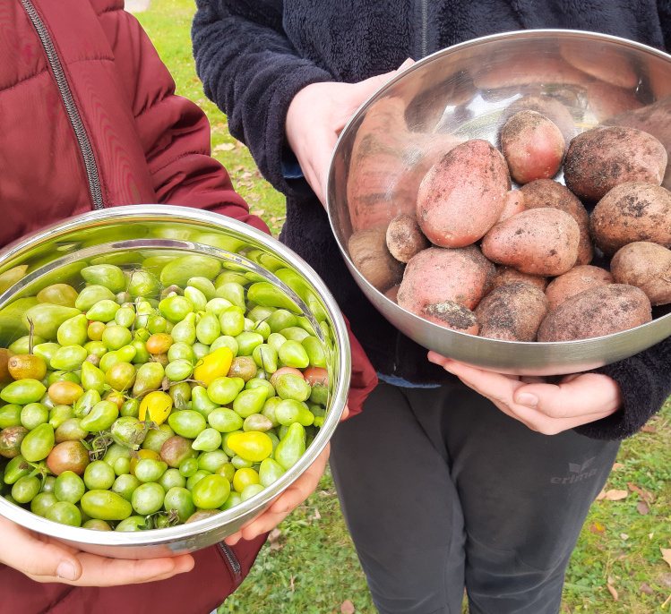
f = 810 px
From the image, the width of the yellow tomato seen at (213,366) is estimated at 21 millimetres.
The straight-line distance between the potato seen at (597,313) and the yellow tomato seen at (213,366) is 298 millimetres.
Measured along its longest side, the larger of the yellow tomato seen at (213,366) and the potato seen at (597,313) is the potato.
